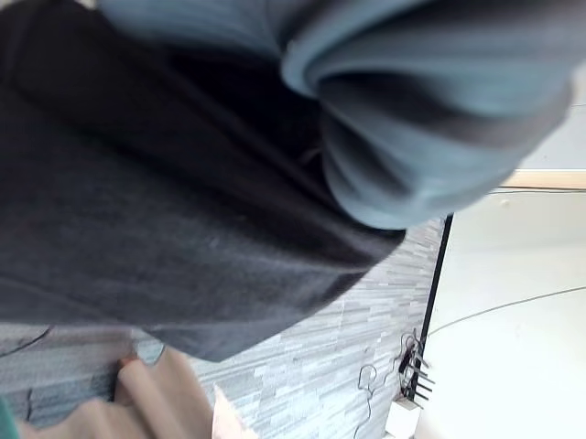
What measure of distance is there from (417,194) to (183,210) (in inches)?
1.97

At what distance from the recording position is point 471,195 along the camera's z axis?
61mm

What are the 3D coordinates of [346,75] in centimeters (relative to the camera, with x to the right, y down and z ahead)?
(0.8, -2.8, 4.9)

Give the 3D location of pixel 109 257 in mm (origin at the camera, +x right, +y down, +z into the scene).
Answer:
(-40, 6, 57)

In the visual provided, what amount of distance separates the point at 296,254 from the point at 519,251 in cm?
228.2

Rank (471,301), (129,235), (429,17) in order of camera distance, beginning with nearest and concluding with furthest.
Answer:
(429,17) → (129,235) → (471,301)

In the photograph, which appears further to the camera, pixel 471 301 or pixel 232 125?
pixel 471 301

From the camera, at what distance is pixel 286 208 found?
67 mm

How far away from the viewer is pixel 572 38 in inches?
1.36

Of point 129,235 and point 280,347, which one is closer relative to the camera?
point 129,235

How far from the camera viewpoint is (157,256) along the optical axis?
0.061 meters

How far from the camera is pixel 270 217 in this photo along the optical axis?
66mm

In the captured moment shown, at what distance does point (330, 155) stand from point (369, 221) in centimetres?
2.0

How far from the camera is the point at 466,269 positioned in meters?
2.003

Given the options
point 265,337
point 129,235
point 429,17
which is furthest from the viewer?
point 265,337

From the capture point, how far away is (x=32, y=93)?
5.2 centimetres

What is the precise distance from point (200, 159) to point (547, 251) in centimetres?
229.6

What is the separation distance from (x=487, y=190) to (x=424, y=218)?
1.4 centimetres

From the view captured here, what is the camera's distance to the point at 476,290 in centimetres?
192.1

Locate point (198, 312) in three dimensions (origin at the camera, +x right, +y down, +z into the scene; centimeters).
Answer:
(-2.6, 2.1, 6.9)

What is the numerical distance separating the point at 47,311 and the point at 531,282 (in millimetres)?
2272

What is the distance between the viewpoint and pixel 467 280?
1.975 metres

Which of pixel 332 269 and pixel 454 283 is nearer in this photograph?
pixel 332 269
